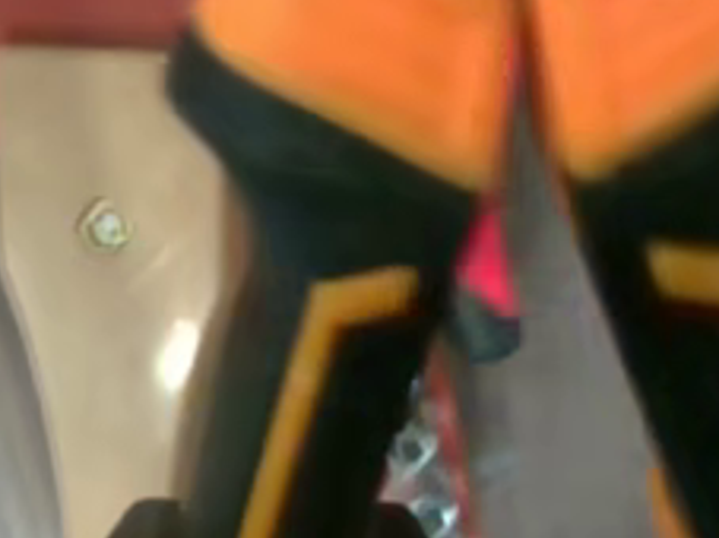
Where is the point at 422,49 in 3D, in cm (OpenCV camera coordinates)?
(0.4, -1.3, 6.2)

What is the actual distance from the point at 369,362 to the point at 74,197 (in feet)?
0.269

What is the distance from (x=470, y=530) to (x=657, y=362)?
0.430 feet

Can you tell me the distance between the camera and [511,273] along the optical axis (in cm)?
18.1

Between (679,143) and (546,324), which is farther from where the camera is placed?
(546,324)

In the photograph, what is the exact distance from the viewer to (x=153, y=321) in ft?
0.471

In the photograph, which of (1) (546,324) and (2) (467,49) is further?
(1) (546,324)

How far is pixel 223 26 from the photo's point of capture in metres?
0.064

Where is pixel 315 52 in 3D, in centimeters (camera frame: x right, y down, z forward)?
(-0.3, -1.3, 6.2)

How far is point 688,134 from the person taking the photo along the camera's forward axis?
2.45 inches

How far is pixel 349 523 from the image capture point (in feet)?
0.241

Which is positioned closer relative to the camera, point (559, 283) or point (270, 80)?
point (270, 80)

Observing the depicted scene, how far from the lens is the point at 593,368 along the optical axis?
0.627 ft

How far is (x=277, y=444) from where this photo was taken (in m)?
0.070

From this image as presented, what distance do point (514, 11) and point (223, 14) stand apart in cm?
1.8

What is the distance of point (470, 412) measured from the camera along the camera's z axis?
18.9cm

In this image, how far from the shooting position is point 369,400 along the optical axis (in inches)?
2.75

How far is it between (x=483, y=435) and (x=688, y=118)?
0.440 feet

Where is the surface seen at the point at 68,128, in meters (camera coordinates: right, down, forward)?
(-0.039, -0.019, 0.135)
